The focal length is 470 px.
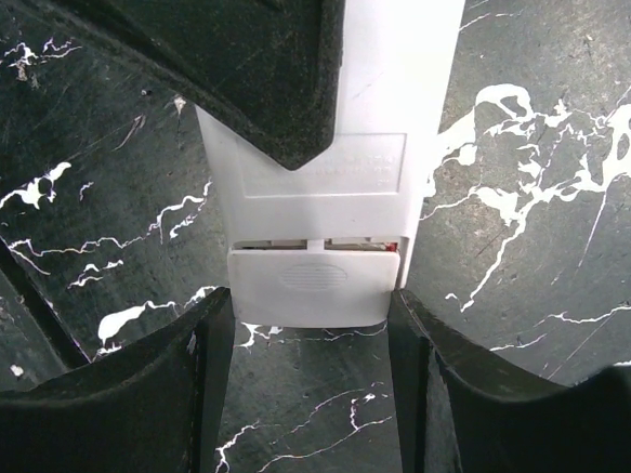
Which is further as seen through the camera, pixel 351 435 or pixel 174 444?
pixel 351 435

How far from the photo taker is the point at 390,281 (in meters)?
0.142

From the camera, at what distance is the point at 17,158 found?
194 mm

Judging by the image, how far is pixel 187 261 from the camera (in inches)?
7.83

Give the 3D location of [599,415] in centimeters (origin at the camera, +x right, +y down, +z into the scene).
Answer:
(2.5, 1.6, 3.9)

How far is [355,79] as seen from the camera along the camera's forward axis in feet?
0.305

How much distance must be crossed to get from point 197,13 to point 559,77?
0.147 meters

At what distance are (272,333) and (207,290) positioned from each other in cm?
3.3

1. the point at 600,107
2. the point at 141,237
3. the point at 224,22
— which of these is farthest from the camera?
the point at 141,237

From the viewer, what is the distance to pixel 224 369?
135mm

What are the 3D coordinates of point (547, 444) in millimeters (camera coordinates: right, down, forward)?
(25, 22, 48)

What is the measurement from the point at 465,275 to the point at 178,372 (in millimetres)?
132

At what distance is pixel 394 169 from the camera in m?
0.109

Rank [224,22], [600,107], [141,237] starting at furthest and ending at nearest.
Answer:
[141,237] > [600,107] > [224,22]

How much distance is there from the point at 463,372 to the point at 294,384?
141mm

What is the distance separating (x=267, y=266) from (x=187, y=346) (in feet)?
0.137

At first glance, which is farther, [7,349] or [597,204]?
[7,349]

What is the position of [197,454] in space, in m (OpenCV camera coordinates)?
(-0.027, 0.049, 0.106)

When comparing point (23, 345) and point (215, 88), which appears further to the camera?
point (23, 345)

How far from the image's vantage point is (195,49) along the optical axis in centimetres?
8.0

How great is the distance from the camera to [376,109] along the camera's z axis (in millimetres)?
98

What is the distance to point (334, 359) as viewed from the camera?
20.4 cm
